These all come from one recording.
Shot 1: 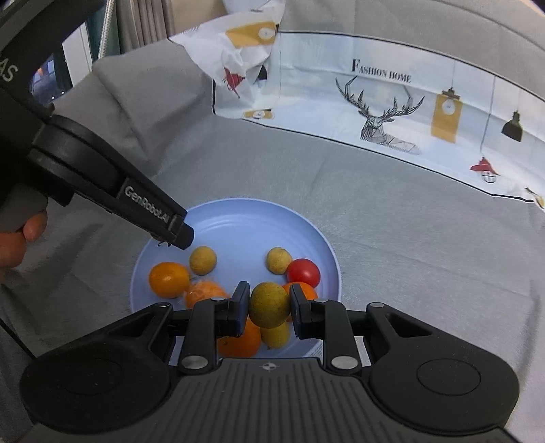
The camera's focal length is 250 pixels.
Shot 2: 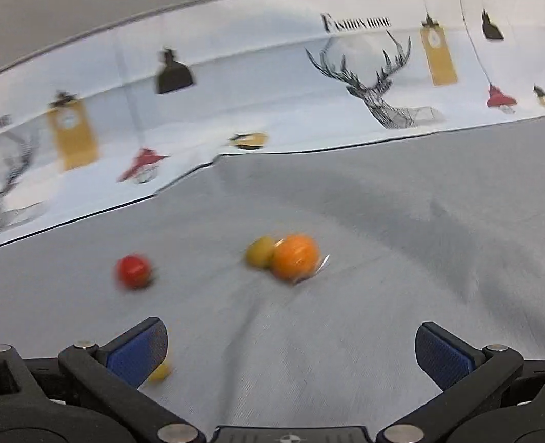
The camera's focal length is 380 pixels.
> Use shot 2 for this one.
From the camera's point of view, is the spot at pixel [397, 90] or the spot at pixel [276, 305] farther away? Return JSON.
{"answer": "spot at pixel [397, 90]"}
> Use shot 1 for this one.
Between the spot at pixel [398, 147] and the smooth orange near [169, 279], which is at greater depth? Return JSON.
{"answer": "spot at pixel [398, 147]"}
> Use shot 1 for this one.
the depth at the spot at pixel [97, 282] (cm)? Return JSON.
{"answer_cm": 23.9}
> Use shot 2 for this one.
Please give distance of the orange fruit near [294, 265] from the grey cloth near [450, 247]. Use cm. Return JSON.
{"answer_cm": 13.2}
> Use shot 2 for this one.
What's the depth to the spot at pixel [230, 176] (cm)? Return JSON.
{"answer_cm": 42.3}
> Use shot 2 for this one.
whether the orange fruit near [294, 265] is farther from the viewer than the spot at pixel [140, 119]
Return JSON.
{"answer": false}
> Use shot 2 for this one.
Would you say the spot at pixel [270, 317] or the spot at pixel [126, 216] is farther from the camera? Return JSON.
{"answer": "spot at pixel [126, 216]"}
